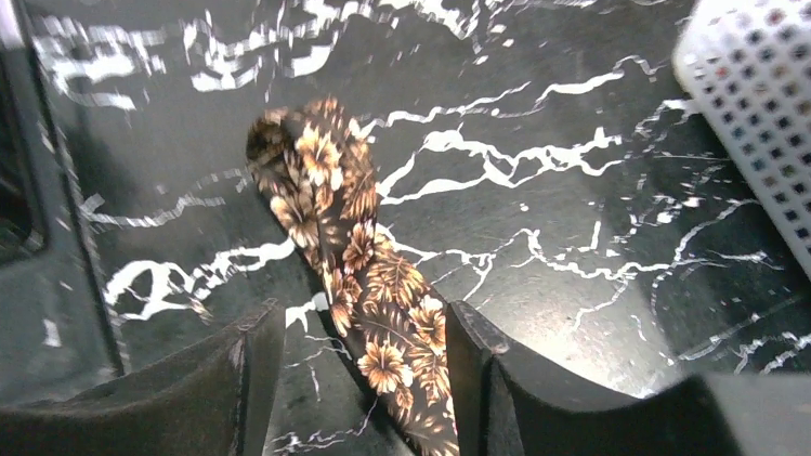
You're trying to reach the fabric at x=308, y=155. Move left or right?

The answer is left.

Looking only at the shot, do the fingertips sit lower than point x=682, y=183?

Yes.

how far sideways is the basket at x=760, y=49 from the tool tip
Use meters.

Roughly 0.193 meters to the right.

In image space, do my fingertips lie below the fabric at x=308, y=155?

Yes.

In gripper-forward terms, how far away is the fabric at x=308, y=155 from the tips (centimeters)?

Looks like 7.3 centimeters.

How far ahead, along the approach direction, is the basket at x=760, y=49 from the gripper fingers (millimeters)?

Around 139 millimeters to go.

